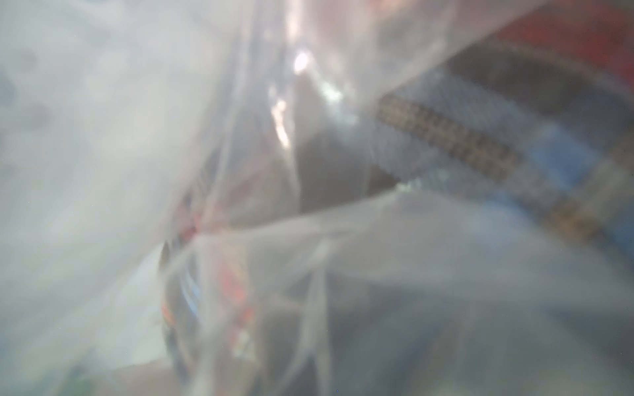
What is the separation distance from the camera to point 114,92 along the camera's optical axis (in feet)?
1.53

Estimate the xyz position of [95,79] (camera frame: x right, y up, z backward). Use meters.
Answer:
(-0.432, 0.231, -0.449)

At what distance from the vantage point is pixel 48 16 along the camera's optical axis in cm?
41.2

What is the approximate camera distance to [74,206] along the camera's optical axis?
1.355 feet

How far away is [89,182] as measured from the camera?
428mm

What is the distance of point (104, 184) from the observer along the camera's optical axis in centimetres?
44.2

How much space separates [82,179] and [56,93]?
0.15 metres

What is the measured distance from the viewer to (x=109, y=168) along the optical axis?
0.45m

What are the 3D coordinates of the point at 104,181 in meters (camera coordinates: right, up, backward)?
(-0.407, 0.037, -0.443)

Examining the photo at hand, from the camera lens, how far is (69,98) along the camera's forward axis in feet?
1.39

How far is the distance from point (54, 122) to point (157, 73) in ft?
0.70

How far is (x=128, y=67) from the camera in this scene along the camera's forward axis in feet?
1.59

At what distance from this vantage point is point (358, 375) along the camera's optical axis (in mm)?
106

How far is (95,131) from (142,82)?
142mm

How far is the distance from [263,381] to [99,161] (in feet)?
1.84

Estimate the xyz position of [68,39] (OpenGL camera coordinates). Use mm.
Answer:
(-465, 293, -429)
